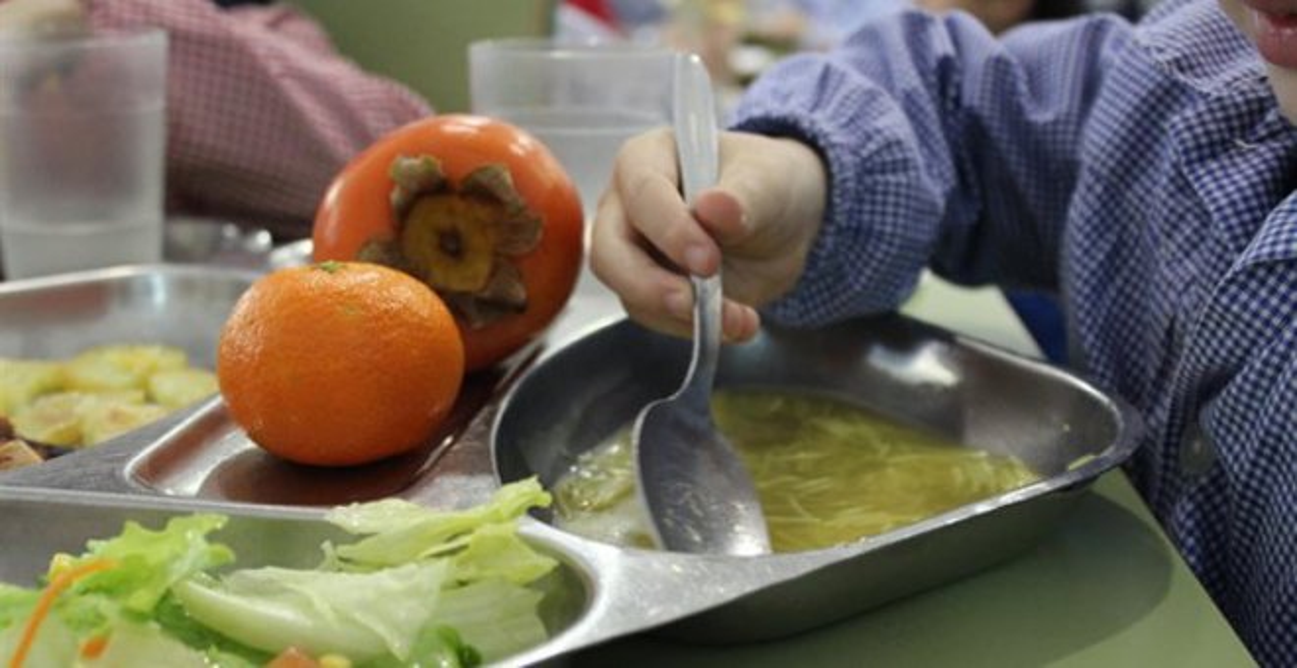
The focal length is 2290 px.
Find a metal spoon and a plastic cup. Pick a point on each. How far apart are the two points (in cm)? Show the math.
Metal spoon: at (684, 421), depth ≈ 66.7 cm
Plastic cup: at (574, 99), depth ≈ 90.6 cm
Gap in the image plane ≈ 12.5 cm
Depth gap = 90.6 - 66.7 = 23.9 cm
Straight-line distance = √(gap in the image plane² + depth gap²) = √(12.5² + 23.9²) = 27.0 cm
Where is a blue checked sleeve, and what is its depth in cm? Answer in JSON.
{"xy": [934, 154], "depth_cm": 83.4}
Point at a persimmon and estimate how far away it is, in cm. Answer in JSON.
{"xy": [464, 224], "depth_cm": 70.7}
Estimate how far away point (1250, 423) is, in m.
0.669
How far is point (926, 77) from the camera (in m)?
0.852
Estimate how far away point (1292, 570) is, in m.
0.653
